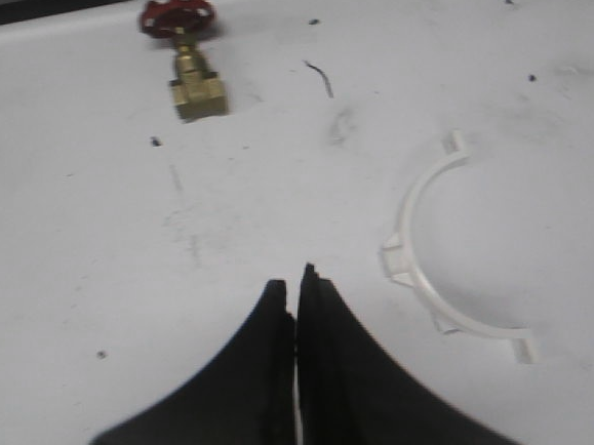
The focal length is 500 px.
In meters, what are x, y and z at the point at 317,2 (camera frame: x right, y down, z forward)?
(0.015, -0.164, 0.370)

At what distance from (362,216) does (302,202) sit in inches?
1.63

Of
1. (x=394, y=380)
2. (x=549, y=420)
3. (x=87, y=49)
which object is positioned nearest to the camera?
(x=394, y=380)

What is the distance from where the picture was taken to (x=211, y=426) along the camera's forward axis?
0.211 feet

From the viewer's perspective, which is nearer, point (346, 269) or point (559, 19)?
point (346, 269)

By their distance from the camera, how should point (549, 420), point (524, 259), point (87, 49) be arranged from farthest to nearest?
1. point (87, 49)
2. point (524, 259)
3. point (549, 420)

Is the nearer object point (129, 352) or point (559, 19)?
point (129, 352)

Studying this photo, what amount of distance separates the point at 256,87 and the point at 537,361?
0.254 metres

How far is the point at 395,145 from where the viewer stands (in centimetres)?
34.4

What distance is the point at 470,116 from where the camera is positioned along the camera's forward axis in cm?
34.9

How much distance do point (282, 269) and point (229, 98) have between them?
0.415ft

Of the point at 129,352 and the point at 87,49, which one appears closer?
the point at 129,352

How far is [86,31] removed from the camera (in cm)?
36.3

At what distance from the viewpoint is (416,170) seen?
1.115 feet

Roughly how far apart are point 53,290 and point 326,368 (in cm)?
28.3

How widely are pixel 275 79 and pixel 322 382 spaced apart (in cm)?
30.0

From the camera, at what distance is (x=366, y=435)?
6.2 cm

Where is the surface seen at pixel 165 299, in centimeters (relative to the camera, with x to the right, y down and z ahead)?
(-8.2, 4.8, 31.9)

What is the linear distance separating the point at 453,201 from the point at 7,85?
31.8cm

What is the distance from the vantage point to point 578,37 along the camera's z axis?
0.365m

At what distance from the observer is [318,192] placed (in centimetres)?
33.7

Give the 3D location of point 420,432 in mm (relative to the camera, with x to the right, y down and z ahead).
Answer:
(15, 26, 64)

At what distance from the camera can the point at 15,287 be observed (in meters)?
0.320
